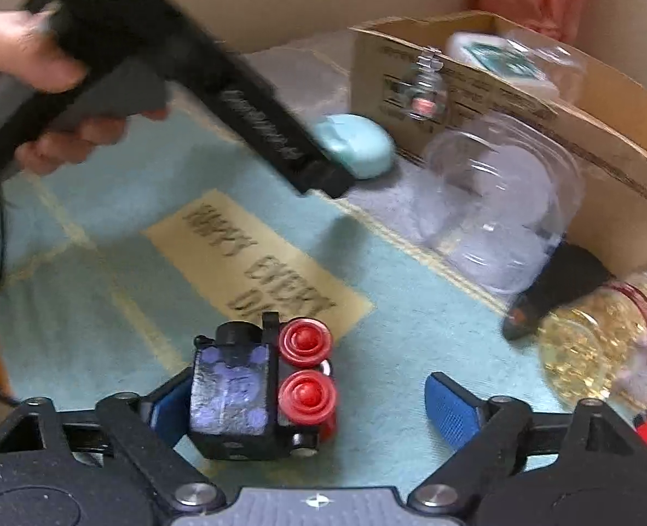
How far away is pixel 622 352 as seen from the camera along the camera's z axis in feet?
0.460

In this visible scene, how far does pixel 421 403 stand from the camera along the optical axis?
0.513ft

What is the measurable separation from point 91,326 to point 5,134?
0.319 feet

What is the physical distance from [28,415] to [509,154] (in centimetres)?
20.6

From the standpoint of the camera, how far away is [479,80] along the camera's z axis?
0.200 m

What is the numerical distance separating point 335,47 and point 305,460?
1.319 ft

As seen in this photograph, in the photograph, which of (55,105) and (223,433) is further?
(55,105)

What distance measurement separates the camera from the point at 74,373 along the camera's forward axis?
151 mm

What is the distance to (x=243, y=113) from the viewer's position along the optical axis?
14.3cm

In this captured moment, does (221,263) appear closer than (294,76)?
Yes

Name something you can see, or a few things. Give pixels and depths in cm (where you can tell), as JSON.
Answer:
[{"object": "mint case", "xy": [359, 144], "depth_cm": 23.9}, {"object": "box", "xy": [605, 125]}]

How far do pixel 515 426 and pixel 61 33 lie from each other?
0.182 metres

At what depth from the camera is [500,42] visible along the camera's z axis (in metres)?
0.286

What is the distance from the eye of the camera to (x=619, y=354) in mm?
140

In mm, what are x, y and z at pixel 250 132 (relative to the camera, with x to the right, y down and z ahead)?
(-28, -50, 149)

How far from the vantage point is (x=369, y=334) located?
17.8 cm

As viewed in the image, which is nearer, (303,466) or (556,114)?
(303,466)

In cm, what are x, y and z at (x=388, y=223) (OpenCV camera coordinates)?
(3.6, -2.2, 22.6)
